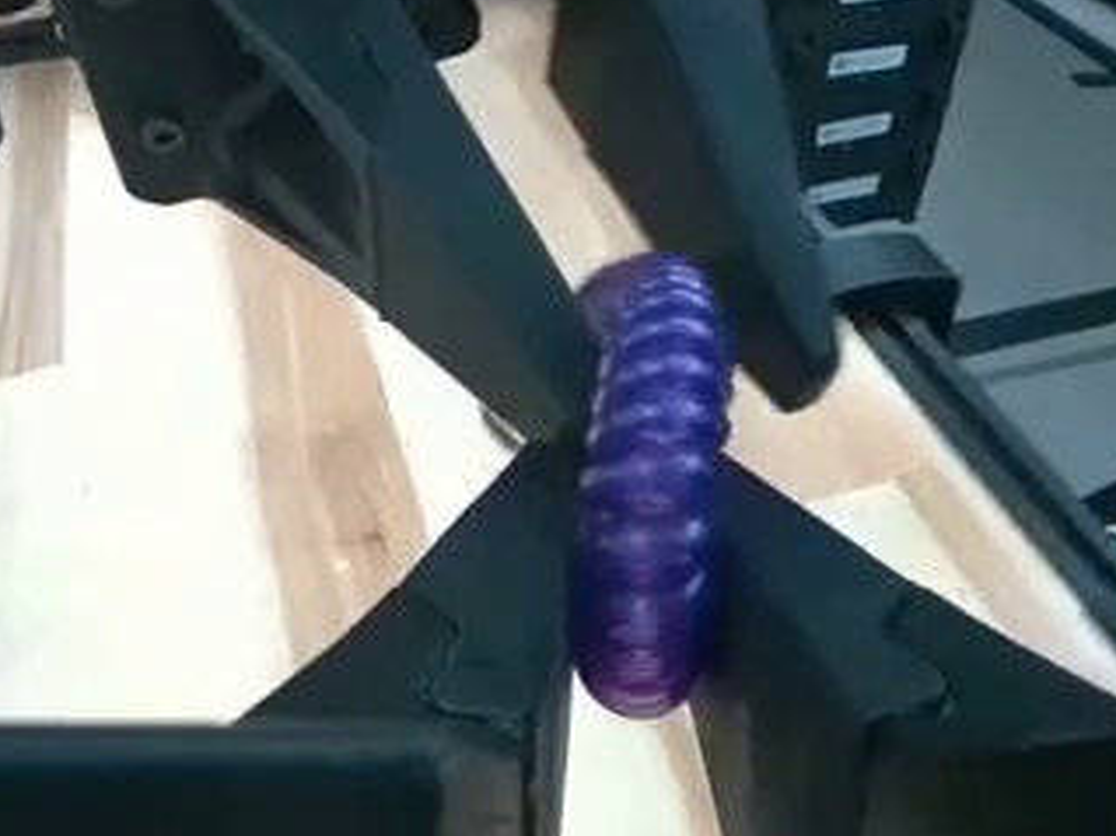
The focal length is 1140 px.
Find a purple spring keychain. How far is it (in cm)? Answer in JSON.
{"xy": [645, 554], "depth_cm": 8.3}
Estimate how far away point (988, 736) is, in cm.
5.7
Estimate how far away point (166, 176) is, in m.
0.143
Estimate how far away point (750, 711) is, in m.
0.081
